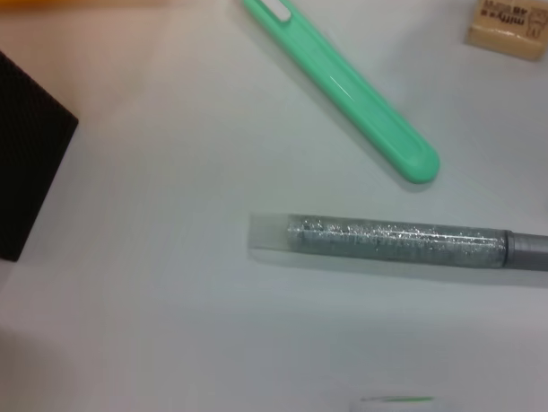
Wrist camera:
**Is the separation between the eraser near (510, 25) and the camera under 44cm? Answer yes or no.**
yes

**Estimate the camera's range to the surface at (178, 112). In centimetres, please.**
25.2

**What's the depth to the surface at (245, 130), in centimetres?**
24.6

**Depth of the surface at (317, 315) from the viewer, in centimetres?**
22.1

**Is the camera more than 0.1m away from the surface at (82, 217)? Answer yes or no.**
yes

